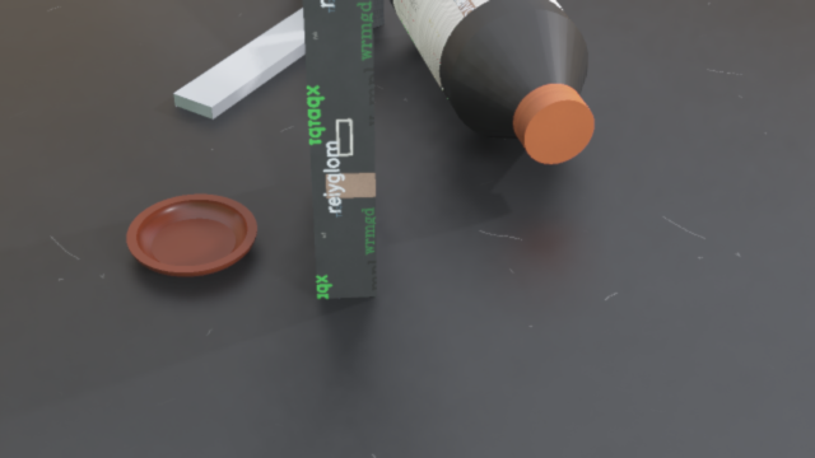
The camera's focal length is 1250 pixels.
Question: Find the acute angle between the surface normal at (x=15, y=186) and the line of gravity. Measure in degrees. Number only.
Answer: 0

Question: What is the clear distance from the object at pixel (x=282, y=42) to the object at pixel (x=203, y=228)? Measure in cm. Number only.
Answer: 6.9

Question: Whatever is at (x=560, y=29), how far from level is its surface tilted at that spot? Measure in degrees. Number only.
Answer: 43

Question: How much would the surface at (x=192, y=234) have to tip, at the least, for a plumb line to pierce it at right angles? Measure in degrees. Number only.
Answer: 0

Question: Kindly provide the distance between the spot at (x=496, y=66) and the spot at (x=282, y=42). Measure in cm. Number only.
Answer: 14.1

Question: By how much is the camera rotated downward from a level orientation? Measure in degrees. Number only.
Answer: 37

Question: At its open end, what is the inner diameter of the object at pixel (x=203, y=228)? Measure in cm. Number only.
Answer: 4.3

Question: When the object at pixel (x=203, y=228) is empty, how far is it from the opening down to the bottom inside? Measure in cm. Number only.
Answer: 0.6

